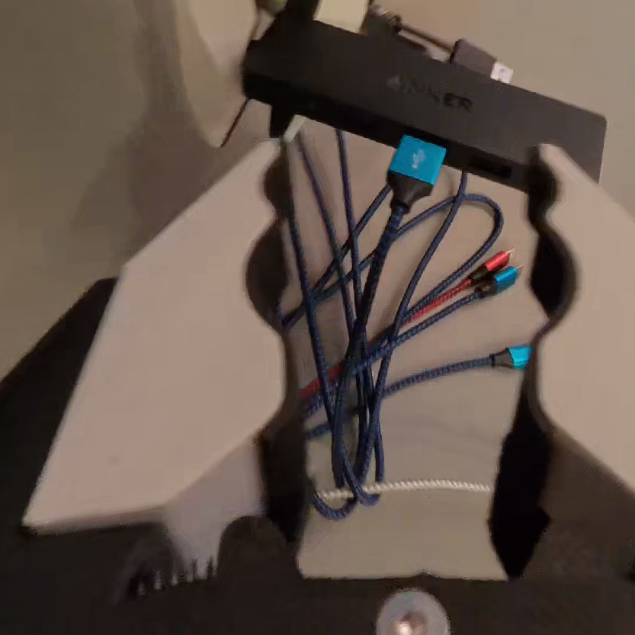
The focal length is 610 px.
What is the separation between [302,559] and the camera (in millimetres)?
245

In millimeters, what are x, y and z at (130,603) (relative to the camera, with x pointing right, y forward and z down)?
(-14, 59, 23)

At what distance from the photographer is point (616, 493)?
6.4cm

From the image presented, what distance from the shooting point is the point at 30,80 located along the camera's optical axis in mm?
268

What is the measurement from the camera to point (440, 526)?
25.6 centimetres

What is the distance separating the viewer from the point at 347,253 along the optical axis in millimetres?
273

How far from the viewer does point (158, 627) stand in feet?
0.188

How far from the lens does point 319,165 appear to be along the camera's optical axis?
0.934ft

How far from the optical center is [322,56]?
0.171 m

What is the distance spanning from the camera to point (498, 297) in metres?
0.286
